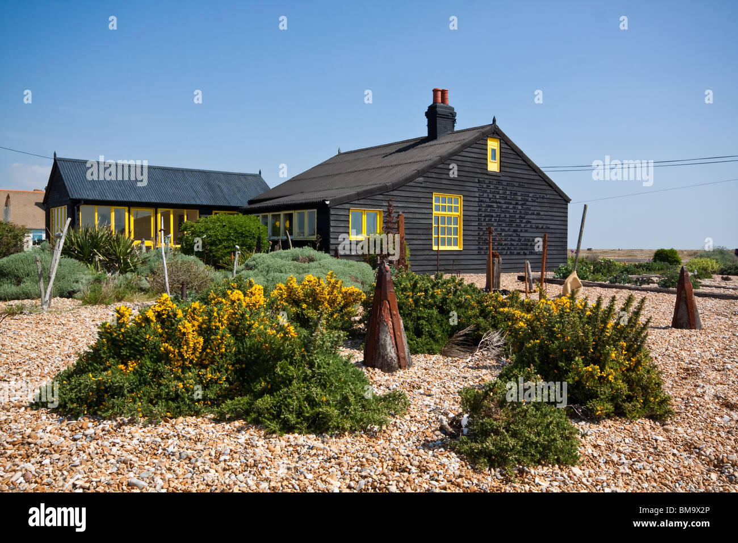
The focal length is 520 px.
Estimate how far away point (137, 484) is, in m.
3.395
